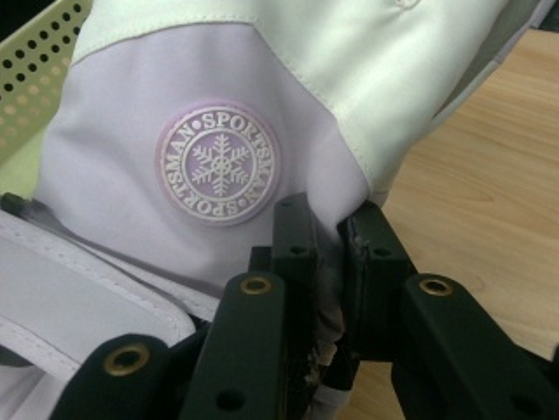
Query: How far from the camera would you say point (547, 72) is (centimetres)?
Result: It's roughly 30.9 cm from the lens.
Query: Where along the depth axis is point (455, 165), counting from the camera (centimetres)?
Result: Somewhere near 28.2 cm.
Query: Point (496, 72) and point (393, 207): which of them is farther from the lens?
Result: Point (496, 72) is more distant.
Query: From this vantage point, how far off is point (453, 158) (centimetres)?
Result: Around 28.6 cm.
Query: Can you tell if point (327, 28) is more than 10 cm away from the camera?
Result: No.
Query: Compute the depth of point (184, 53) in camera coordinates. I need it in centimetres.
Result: Somewhere near 7.6 cm.
